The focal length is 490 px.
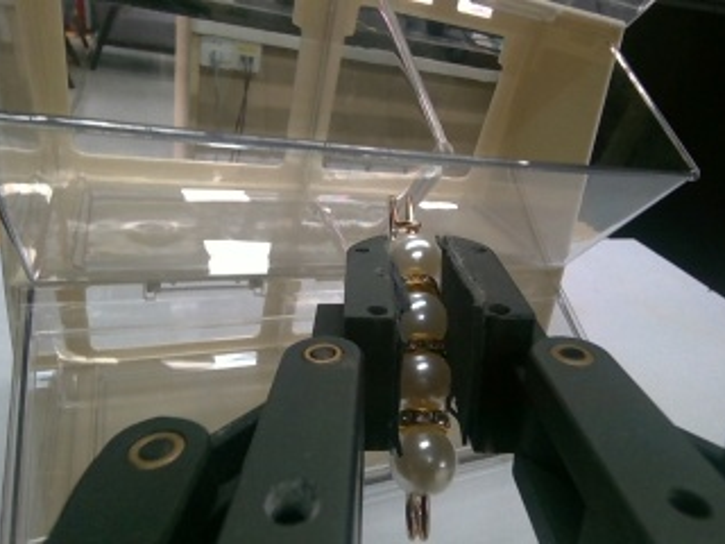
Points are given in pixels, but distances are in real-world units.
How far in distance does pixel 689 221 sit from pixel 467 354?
4.478 feet

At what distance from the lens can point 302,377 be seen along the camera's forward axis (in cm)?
6.8

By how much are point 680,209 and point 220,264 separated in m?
1.325

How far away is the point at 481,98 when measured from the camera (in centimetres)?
30.9

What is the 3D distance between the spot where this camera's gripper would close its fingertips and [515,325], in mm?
37

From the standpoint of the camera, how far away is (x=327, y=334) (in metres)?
0.088

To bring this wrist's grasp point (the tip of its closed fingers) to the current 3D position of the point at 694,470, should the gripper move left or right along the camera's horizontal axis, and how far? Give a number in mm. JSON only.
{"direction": "right", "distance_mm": 26}

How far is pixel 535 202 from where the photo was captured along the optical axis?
0.195 m

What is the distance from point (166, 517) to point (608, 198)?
20.6 cm

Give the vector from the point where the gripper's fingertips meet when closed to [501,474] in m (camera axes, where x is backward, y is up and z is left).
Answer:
(-0.193, -0.120, -0.077)

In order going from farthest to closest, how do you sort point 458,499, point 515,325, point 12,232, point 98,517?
point 458,499, point 12,232, point 515,325, point 98,517

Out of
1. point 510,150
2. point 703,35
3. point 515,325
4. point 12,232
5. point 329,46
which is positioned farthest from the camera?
point 703,35

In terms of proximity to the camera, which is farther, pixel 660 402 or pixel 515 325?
pixel 660 402

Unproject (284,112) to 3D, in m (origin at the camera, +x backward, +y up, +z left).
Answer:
(-0.276, 0.090, 0.044)

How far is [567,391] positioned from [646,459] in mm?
13

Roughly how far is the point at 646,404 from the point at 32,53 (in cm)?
25.7

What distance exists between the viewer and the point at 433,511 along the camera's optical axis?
27.5cm

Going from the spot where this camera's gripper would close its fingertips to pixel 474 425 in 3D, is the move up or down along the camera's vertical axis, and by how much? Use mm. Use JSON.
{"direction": "down", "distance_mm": 19}

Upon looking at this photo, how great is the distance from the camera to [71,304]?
0.611 ft

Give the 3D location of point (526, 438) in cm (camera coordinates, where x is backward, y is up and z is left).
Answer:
(-7.8, -2.7, -2.6)

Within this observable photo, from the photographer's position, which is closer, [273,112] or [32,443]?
[32,443]

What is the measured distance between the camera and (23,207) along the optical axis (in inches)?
5.59

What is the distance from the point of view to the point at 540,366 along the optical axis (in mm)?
72

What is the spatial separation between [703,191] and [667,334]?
34.20 inches

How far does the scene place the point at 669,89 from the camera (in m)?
1.224

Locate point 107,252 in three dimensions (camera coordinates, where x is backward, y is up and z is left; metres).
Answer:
(-0.185, 0.007, 0.096)

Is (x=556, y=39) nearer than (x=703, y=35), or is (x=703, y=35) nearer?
(x=556, y=39)
